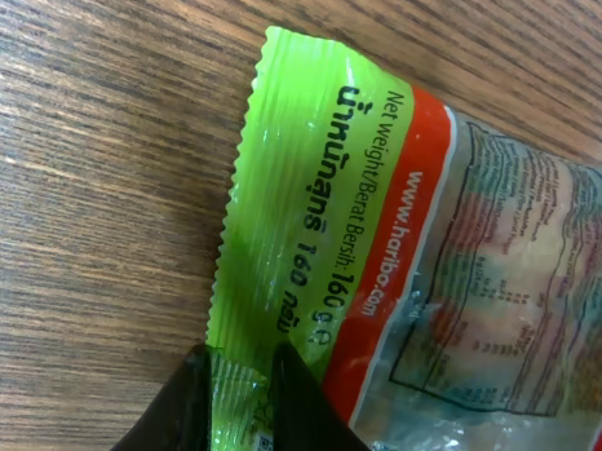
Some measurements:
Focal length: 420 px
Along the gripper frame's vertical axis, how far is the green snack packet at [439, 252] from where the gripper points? 0.026 metres up
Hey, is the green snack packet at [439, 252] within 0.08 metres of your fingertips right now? yes
